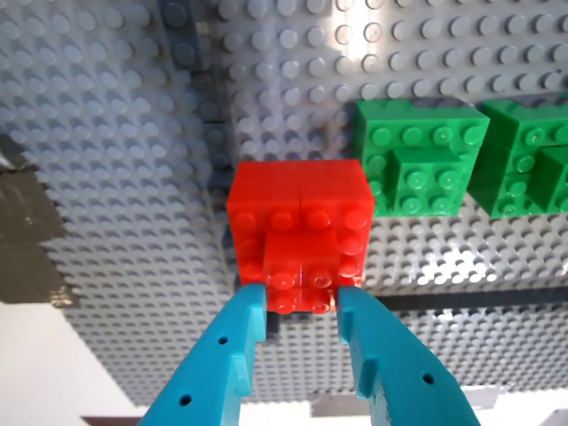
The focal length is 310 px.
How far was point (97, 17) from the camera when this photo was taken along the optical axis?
0.081 m

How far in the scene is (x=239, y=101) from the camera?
0.091 m

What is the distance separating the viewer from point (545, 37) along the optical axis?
0.082 m

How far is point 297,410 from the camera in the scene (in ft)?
0.720

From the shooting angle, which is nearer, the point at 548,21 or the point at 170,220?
the point at 548,21

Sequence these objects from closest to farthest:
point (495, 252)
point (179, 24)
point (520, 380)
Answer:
1. point (179, 24)
2. point (495, 252)
3. point (520, 380)

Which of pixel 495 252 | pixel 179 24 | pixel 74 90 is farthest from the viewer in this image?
pixel 495 252

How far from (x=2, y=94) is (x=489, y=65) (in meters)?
0.143

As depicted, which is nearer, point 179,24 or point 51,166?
point 179,24

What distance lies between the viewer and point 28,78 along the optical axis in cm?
9.0

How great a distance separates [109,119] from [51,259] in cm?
7.7

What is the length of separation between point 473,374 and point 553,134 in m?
0.165

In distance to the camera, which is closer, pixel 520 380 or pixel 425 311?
pixel 425 311

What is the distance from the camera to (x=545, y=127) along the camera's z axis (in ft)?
0.253

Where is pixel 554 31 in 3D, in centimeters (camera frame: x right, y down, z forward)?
(7.0, -4.8, 8.1)

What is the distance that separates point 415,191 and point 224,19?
0.215 ft

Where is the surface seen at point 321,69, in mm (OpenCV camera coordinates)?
(9, -39, 86)

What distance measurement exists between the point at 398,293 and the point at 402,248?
27 mm

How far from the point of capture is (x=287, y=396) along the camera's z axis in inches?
8.03

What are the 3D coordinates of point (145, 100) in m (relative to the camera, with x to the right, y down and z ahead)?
(-0.043, -0.033, 0.092)

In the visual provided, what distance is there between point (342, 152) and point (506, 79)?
4.9 centimetres

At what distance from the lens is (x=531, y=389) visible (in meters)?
0.198

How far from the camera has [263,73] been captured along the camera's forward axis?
0.087 metres
